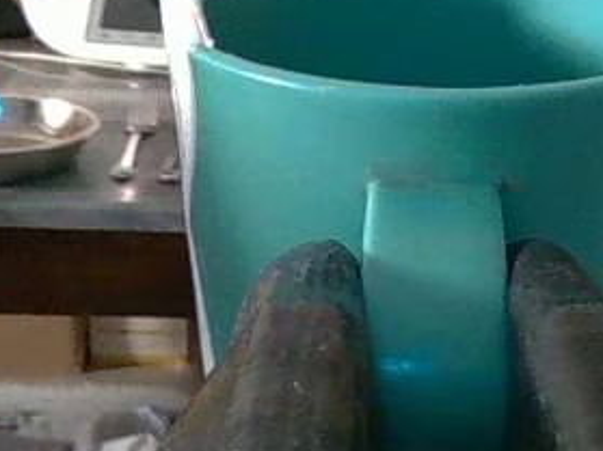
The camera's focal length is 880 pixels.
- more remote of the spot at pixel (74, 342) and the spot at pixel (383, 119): The spot at pixel (74, 342).
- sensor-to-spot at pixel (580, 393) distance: 66 millimeters.
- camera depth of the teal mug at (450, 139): 91 millimeters.
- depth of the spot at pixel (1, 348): 1121 millimeters.
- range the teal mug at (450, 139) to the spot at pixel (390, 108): 7 millimeters.
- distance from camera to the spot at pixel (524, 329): 75 millimeters.
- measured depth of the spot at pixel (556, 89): 91 millimeters.
